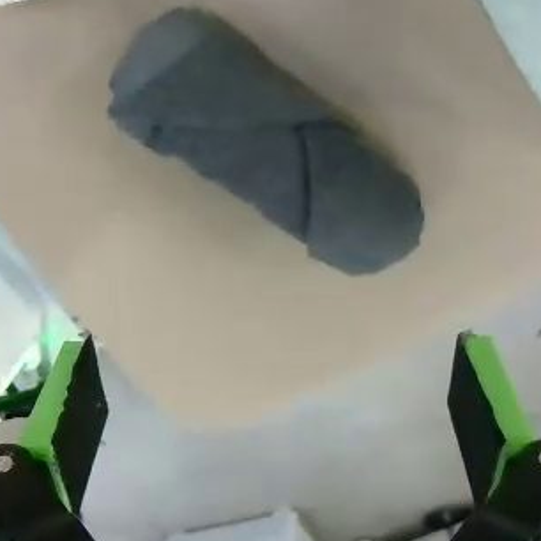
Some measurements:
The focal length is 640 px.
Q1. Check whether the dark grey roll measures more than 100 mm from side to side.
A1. No

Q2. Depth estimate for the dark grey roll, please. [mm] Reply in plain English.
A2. About 353 mm.

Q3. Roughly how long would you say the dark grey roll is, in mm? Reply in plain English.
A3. Looks like 204 mm.

